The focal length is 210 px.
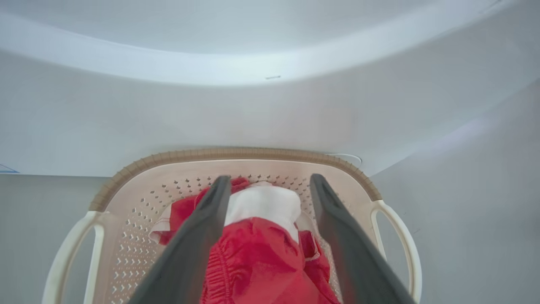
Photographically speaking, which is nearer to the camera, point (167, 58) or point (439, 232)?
point (167, 58)

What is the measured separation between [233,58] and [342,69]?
0.09 meters

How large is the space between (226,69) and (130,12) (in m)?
0.07

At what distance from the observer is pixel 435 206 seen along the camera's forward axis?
1.590ft

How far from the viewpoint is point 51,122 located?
0.18m

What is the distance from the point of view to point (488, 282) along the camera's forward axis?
1.408ft

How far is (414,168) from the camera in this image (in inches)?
20.56

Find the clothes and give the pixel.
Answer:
[257, 261]

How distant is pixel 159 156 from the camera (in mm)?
225

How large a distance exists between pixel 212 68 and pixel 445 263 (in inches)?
22.44

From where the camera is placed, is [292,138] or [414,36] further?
[292,138]

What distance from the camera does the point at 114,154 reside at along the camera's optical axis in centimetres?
23.9

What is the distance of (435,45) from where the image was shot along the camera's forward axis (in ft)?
0.48

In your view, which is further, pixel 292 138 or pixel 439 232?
pixel 439 232

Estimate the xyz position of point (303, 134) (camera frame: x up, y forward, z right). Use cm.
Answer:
(3.4, 24.4, 3.6)

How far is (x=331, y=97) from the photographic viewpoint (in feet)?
0.63

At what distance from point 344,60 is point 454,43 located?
0.273ft

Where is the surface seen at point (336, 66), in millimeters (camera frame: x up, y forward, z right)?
(74, 157, 49)
